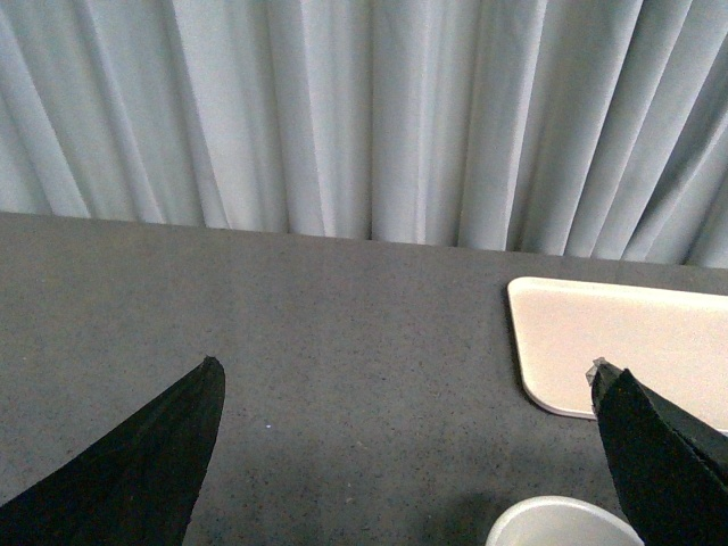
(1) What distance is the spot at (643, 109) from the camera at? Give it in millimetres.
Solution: The camera is 512 millimetres from the spot at (643, 109).
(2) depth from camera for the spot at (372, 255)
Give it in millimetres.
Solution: Estimated at 665 millimetres.
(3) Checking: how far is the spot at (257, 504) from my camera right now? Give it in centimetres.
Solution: About 32.3 centimetres.
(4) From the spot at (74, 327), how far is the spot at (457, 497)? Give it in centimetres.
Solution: My estimate is 44.0 centimetres.
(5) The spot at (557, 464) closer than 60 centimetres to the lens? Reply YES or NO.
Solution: YES.
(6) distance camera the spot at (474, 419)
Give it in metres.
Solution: The spot at (474, 419) sits about 0.395 metres away.
